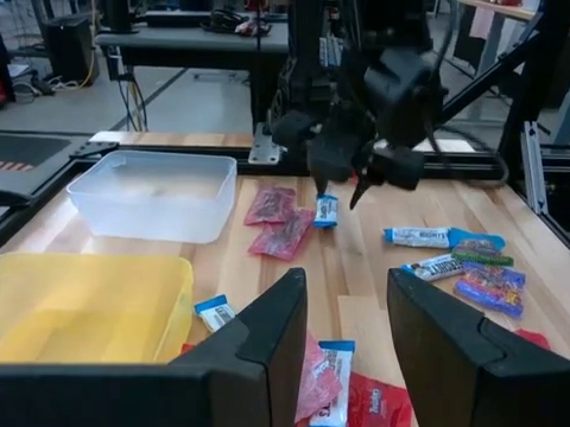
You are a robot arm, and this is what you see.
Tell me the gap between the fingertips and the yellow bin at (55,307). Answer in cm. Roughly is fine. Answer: About 39 cm
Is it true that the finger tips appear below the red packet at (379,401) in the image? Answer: No
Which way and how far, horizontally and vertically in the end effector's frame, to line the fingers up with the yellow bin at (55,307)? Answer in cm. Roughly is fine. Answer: Left: 27 cm, down: 16 cm
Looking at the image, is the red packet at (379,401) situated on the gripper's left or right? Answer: Right
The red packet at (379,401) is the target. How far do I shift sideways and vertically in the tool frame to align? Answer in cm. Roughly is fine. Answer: Right: 4 cm, down: 19 cm
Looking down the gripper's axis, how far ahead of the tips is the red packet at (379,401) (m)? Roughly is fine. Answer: About 0.14 m
